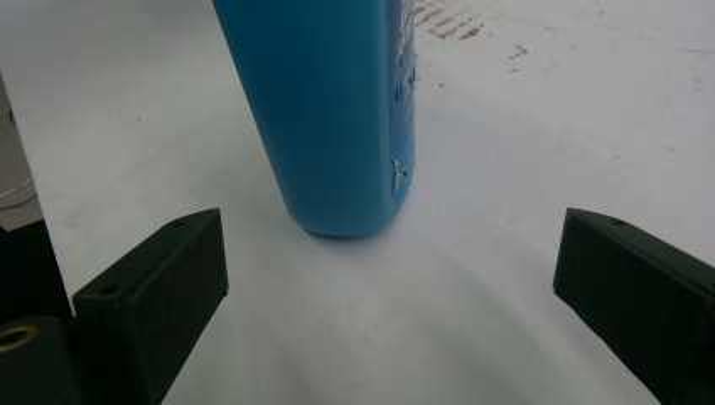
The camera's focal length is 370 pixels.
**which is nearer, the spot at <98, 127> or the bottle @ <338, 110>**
bottle @ <338, 110>

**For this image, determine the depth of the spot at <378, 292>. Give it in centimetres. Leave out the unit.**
12.6

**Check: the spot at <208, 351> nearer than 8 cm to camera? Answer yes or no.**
no

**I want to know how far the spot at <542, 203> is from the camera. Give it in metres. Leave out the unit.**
0.143

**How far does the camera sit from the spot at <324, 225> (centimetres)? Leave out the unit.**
12.9

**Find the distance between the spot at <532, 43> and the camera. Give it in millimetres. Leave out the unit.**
213

